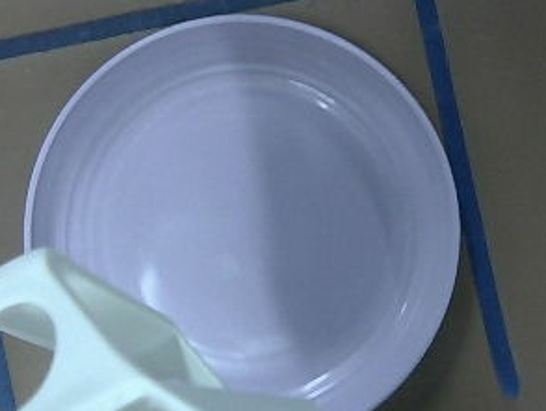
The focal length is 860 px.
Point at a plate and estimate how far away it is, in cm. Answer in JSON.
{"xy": [257, 190], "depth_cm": 41.6}
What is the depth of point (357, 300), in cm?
41.6
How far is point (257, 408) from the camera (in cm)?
16.5
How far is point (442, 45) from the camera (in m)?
0.424
